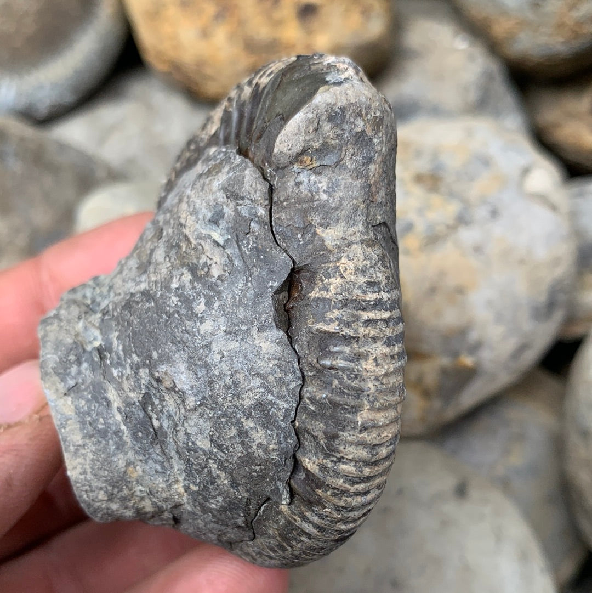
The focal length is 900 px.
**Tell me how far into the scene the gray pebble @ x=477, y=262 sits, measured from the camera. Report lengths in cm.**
About 20.6 cm.

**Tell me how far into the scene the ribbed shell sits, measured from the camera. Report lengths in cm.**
About 13.4 cm.

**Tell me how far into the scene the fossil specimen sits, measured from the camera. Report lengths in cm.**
About 13.7 cm.

